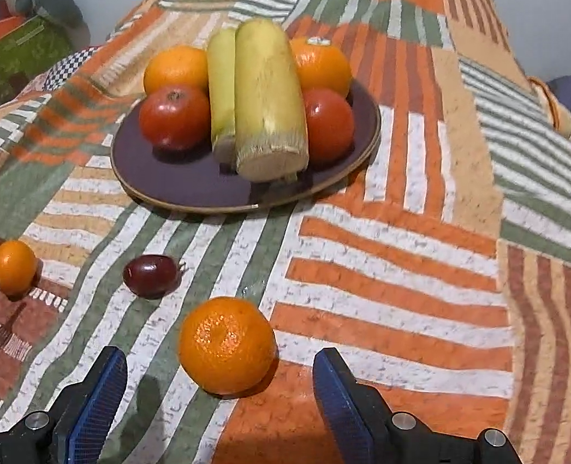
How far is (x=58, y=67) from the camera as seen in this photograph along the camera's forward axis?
2.299 feet

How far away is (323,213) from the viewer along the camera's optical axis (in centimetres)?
17.5

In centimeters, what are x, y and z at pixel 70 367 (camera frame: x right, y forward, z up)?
(-9.8, 12.4, -6.2)

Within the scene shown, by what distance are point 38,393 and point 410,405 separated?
0.540 ft

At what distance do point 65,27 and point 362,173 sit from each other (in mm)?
1637

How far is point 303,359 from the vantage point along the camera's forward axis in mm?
130

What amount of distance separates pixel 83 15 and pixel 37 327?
165.6cm

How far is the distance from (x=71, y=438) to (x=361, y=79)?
31.4 cm

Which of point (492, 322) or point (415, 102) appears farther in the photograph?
point (415, 102)

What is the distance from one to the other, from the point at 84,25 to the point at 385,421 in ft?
5.81

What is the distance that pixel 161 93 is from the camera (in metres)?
0.20

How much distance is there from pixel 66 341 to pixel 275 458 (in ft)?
0.38

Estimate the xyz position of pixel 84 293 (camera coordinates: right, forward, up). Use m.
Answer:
(-0.104, 0.152, -0.031)

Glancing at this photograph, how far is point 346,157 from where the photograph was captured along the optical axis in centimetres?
19.4

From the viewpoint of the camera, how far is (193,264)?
0.534 ft

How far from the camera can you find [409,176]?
0.19 metres

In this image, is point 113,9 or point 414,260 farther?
point 113,9

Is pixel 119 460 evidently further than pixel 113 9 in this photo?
No

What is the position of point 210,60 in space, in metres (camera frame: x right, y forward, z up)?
(-0.048, 0.217, 0.125)

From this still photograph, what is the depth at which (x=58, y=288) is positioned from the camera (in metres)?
0.16

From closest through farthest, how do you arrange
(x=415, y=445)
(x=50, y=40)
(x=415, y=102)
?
(x=415, y=445)
(x=415, y=102)
(x=50, y=40)

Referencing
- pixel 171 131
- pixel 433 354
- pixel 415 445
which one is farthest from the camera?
pixel 171 131

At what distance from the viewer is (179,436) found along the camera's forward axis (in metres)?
0.11
